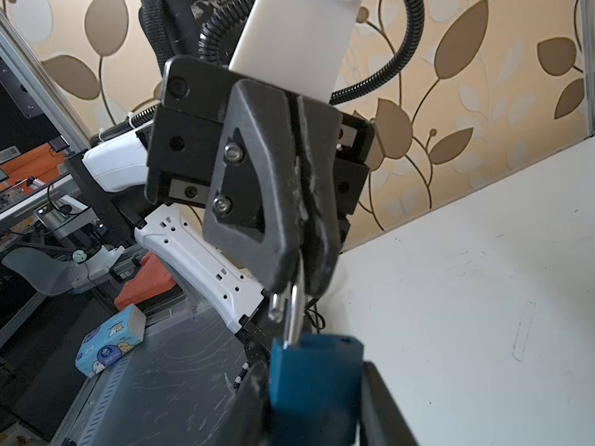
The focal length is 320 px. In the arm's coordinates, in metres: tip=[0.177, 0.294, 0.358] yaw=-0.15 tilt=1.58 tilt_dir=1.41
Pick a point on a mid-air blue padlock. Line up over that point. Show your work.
Mid-air blue padlock: pixel (313, 390)
Where the gripper would land: (311, 380)
Error right in the image ≈ 0.005 m
Error up in the image ≈ -0.010 m
Image right, in the arm's axes = (cos(yaw), sin(yaw)) = (cos(-0.15), sin(-0.15)) = (0.989, -0.149)
Image up, in the arm's axes = (-sin(yaw), cos(yaw)) = (0.149, 0.989)
Move = error right * image right + error up * image up = 0.005 * (0.989, -0.149) + (-0.010) * (0.149, 0.989) = (0.003, -0.011) m
Goal = tip + move = (0.177, 0.294) + (0.003, -0.011) = (0.180, 0.283) m
Distance to move = sqrt(0.003^2 + (-0.011)^2) = 0.011 m
Lined up already (within 0.02 m)? 0.011 < 0.02, so yes
